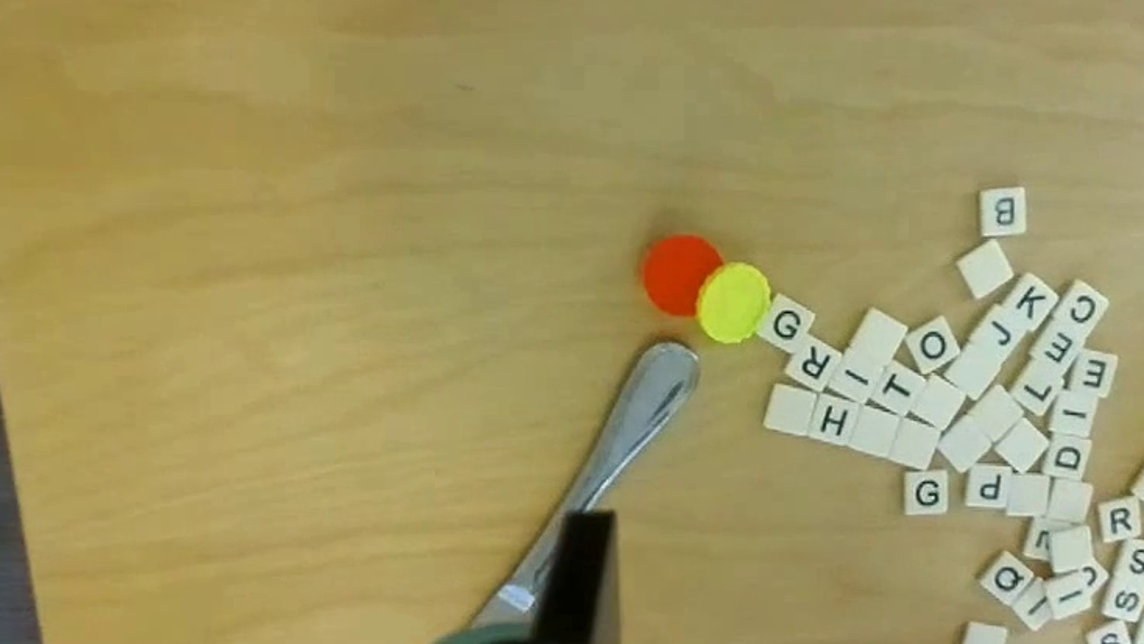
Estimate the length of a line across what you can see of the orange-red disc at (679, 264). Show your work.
Real size ~ 3.2 cm
Edges: (656, 308), (695, 235)
Size in pixels = sqrt((695 - 656)**2 + (308 - 235)**2) = 83 px
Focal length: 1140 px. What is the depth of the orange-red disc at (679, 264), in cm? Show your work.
Depth = focal length * real size / size in pixels = 1140 * 3.2 / 83 = 44.0 cm
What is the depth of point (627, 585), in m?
0.475
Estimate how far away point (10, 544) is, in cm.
74.8
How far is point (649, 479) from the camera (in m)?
0.467
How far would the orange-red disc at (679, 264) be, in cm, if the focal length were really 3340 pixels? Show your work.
Depth = focal length * real size / size in pixels = 3340 * 3.2 / 83 = 128.8 cm
